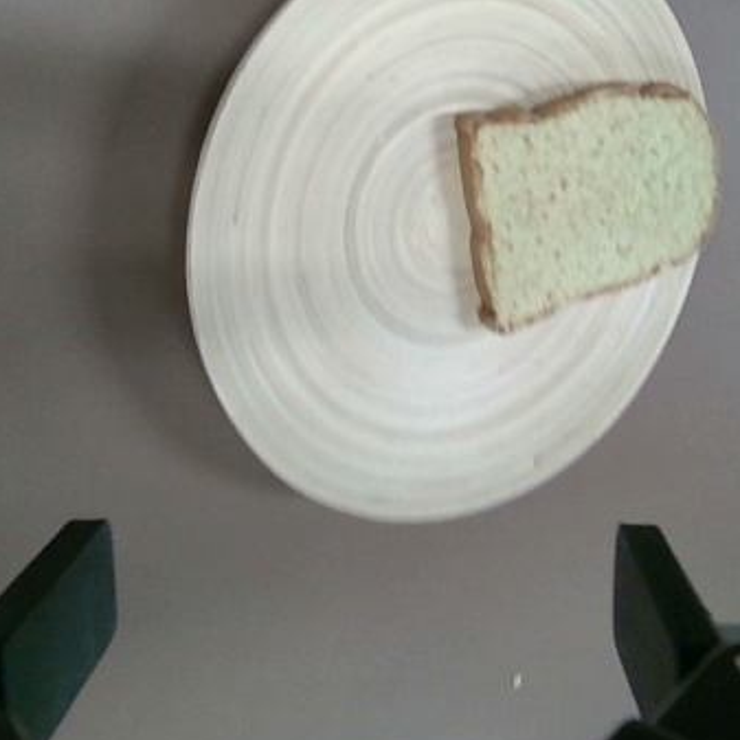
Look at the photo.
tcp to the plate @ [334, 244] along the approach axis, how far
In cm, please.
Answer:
About 24.9cm.
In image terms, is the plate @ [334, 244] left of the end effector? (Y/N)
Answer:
Y
